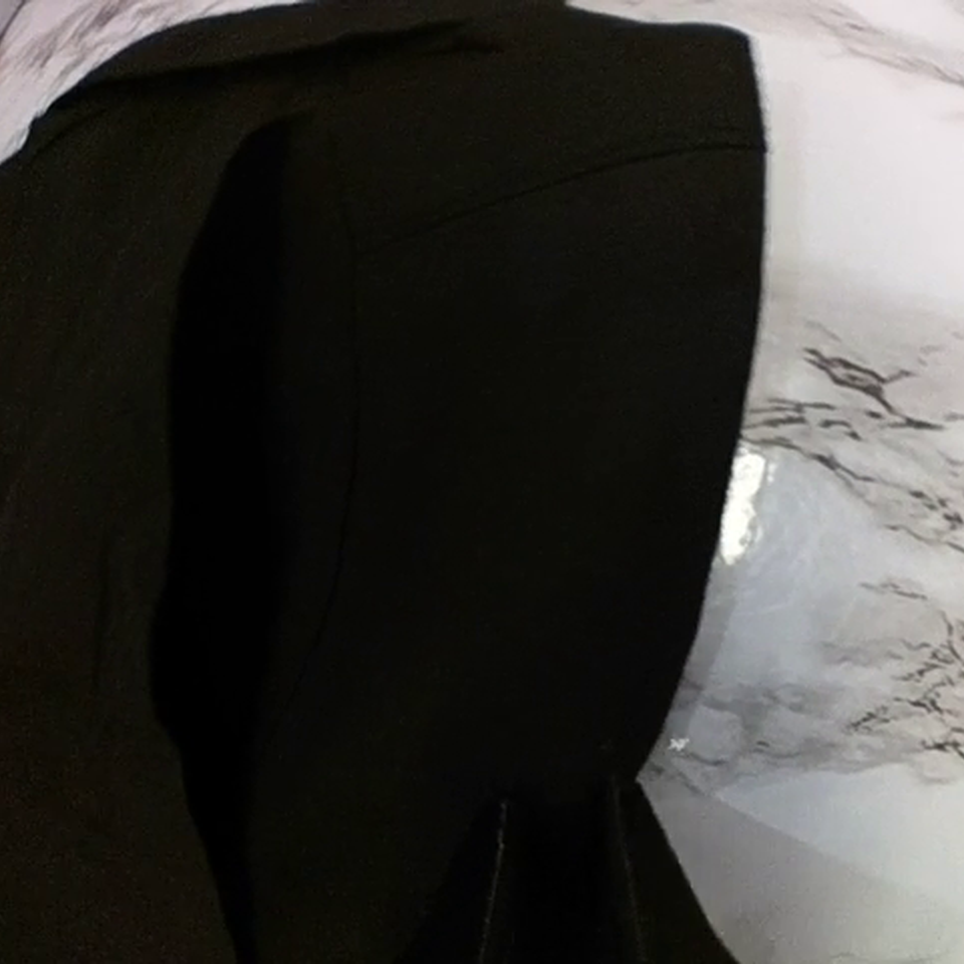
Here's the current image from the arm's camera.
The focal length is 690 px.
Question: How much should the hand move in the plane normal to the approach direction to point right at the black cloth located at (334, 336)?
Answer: Left: 39mm, then up: 58mm

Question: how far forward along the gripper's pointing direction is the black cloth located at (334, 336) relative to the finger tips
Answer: 58mm

